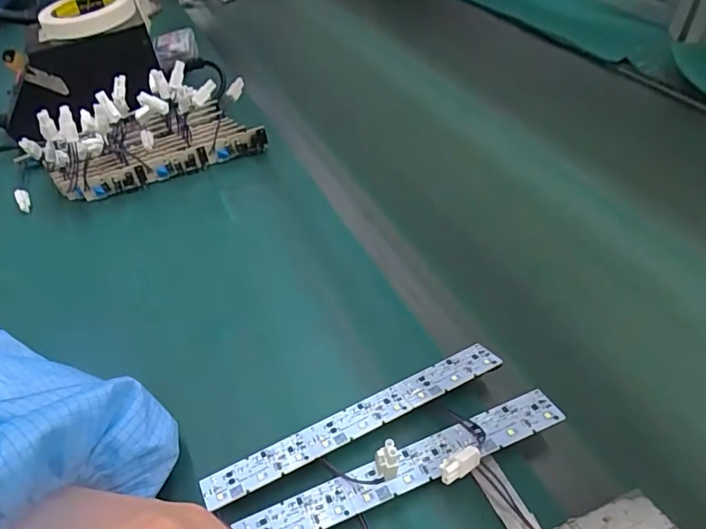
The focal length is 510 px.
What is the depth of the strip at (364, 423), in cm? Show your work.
Opposite edges: (203, 497), (493, 353)
Physical span ≈ 19.0 cm
Span in pixels = √((493 − 203)² + (497 − 353)²) = 324 px
Distance from the camera = focal length × physical span / span in pixels = 510 × 19.0 / 324 = 29.9 cm
